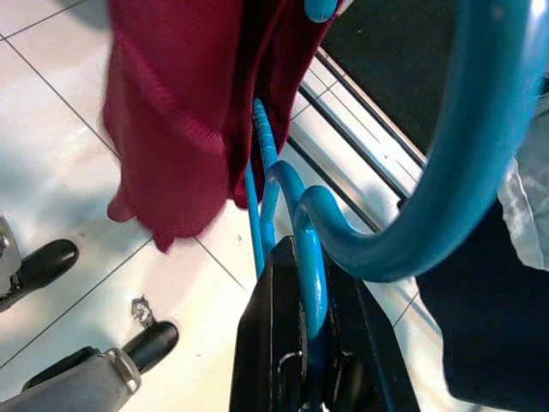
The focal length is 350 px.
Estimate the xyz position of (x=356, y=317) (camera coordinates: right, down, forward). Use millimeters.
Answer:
(17, 23, 69)

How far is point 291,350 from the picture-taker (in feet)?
0.205

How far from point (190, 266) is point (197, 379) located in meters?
0.219

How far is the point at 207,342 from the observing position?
0.689 m

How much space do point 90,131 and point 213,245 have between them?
36.7 cm

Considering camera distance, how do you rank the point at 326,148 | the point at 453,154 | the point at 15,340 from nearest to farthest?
the point at 453,154, the point at 15,340, the point at 326,148

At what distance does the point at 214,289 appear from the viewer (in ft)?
2.361

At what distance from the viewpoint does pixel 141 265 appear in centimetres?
69.7

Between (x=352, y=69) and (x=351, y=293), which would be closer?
(x=351, y=293)

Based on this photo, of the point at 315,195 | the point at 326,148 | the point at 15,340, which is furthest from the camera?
the point at 326,148

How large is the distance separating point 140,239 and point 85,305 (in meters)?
0.158

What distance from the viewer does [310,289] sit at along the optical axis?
7.1 centimetres

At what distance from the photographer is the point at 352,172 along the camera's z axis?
88.1cm

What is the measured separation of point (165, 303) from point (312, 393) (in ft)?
2.228

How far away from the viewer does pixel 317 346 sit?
2.71 inches

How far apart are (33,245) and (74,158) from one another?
0.630 feet

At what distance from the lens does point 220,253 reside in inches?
29.26

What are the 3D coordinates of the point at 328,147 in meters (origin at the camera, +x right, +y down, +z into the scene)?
(0.141, -0.137, 0.884)

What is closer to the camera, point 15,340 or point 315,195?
point 315,195

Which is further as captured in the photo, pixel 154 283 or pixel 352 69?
pixel 352 69

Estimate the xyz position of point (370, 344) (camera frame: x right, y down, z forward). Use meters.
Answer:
(0.018, 0.027, 0.065)

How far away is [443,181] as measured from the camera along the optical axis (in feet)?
0.170

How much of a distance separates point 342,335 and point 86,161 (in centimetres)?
79.1
